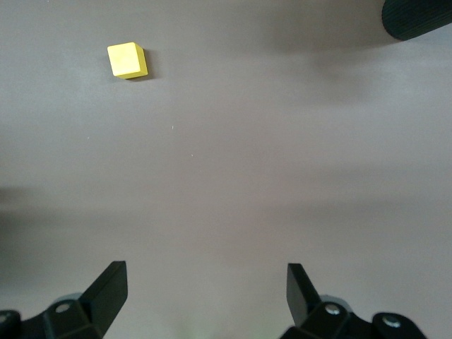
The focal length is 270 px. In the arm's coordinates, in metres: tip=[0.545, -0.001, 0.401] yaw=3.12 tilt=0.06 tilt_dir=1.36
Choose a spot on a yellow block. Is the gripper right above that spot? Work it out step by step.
Yellow block: at (128, 60)
Spot straight below the gripper: (222, 165)
Gap right in the picture ≈ -0.159 m
Gap up in the picture ≈ 0.194 m
Picture right, in the arm's axes = (cos(yaw), sin(yaw)) = (cos(3.12), sin(3.12)) = (-1.000, 0.022)
Picture up, in the arm's axes = (-sin(yaw), cos(yaw)) = (-0.022, -1.000)
Move = gap right · picture right + gap up · picture up = -0.159 · (-1.000, 0.022) + 0.194 · (-0.022, -1.000) = (0.155, -0.197) m
Target = tip + move = (0.545, -0.001) + (0.155, -0.197) = (0.700, -0.198) m
Length of the move = √(0.155² + (-0.197)²) = 0.251 m
Lined up (within 0.02 m)? 0.251 ≥ 0.02, so no
